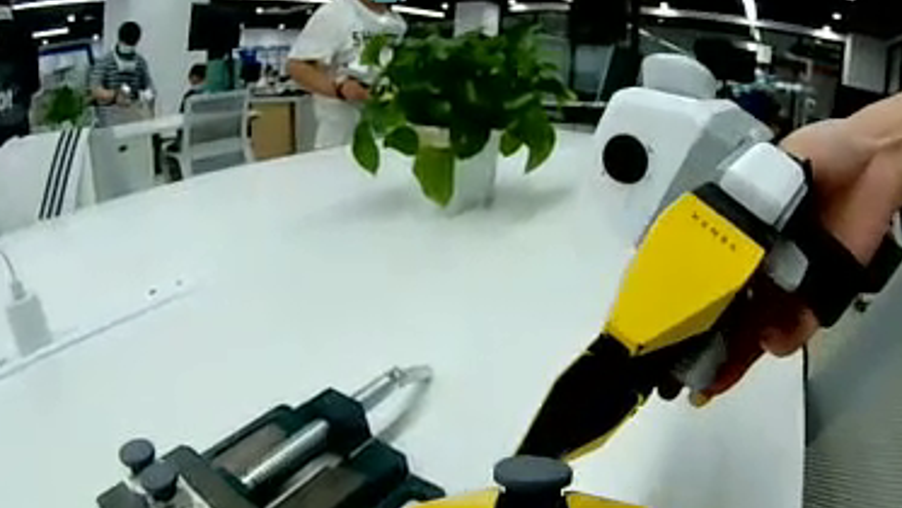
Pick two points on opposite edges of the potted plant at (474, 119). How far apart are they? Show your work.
Actual span ≈ 28.2 cm
Edge pixels: (359, 127), (547, 114)
Span in the image = √((547 − 359)² + (127 − 114)²) = 188 px
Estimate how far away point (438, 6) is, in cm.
531.7
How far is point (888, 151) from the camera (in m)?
0.19
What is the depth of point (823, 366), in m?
0.36
